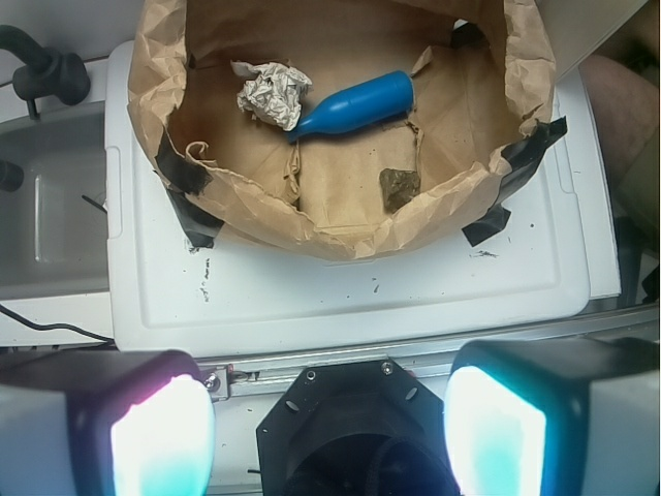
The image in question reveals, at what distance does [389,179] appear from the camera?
275 millimetres

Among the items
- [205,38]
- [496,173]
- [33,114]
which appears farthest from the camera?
[33,114]

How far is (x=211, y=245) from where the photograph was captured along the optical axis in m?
0.288

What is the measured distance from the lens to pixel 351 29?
28.8cm

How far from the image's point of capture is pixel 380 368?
0.262m

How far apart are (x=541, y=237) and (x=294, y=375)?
240mm

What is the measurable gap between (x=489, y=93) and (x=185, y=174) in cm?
25.6

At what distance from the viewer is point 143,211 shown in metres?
0.295

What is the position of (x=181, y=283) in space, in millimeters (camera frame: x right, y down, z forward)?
(-113, 26, 288)

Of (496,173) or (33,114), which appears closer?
(496,173)

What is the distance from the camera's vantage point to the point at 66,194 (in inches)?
13.57

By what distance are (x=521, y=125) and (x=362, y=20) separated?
0.175 meters

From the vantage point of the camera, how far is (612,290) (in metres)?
0.278

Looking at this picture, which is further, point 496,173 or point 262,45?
point 262,45

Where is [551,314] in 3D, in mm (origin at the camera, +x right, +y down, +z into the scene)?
(200, 52, 276)

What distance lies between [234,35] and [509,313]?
329 mm

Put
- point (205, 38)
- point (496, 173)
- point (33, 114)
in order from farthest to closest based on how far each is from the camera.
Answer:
point (33, 114) → point (205, 38) → point (496, 173)

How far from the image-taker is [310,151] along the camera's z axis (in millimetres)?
294

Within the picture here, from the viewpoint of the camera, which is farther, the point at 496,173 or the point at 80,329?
the point at 80,329

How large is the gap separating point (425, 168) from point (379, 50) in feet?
0.378

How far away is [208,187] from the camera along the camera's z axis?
16.7cm

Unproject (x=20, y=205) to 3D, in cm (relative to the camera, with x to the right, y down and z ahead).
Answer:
(-31.8, -5.2, 34.4)

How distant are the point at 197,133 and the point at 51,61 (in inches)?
6.07
